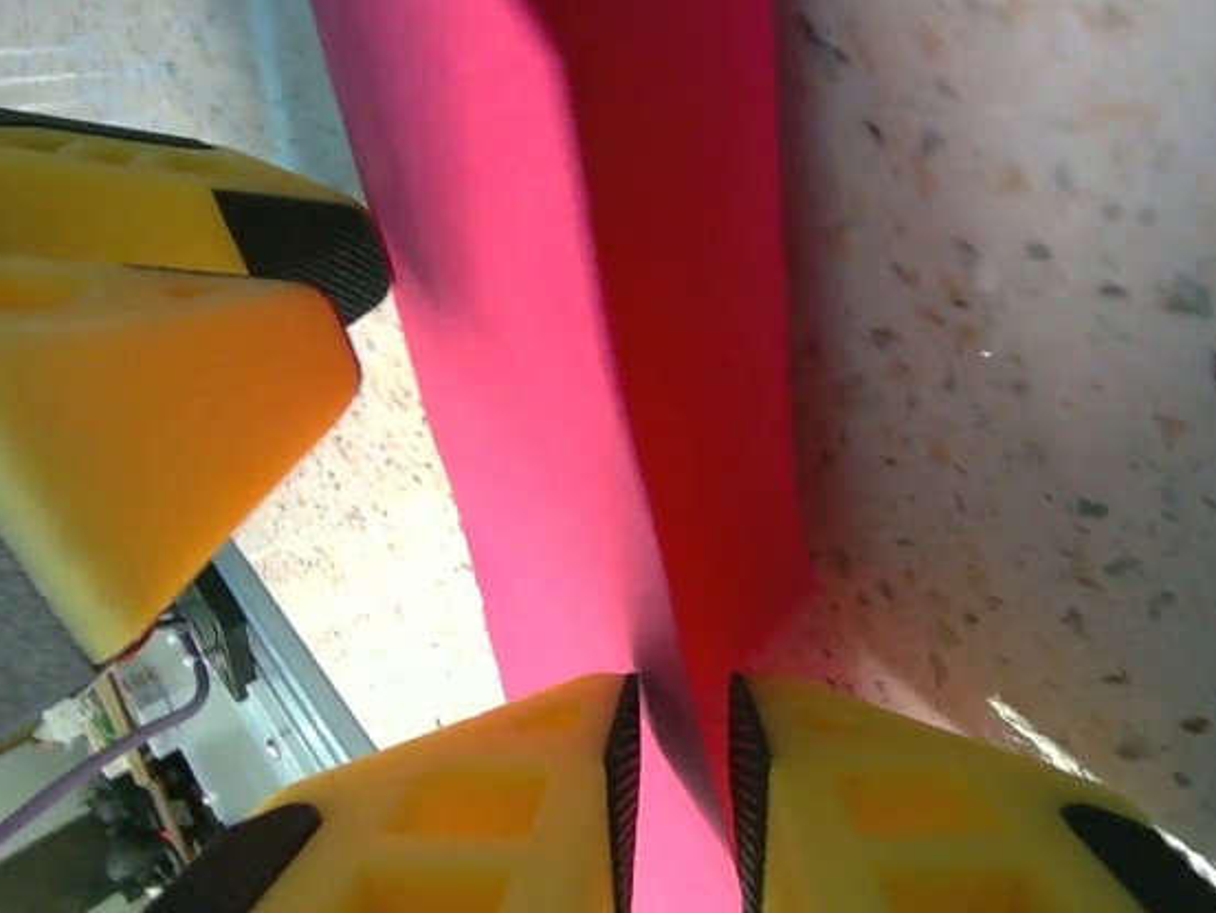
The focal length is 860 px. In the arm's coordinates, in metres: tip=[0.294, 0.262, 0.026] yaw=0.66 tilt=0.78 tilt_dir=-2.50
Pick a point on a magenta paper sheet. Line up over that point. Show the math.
Magenta paper sheet: pixel (601, 229)
Spot straight below the gripper: (798, 625)
Gap right in the image ≈ -0.009 m
Gap up in the image ≈ 0.052 m
Image right, in the arm's axes = (cos(yaw), sin(yaw)) = (cos(0.66), sin(0.66)) = (0.790, 0.613)
Image up, in the arm's axes = (-sin(yaw), cos(yaw)) = (-0.613, 0.790)
Move = gap right · image right + gap up · image up = -0.009 · (0.790, 0.613) + 0.052 · (-0.613, 0.790) = (-0.039, 0.036) m
Target = tip + move = (0.294, 0.262) + (-0.039, 0.036) = (0.255, 0.298) m
Length of the move = √((-0.039)² + 0.036²) = 0.053 m
Lined up before moving (within 0.02 m)? 0.053 ≥ 0.02, so no
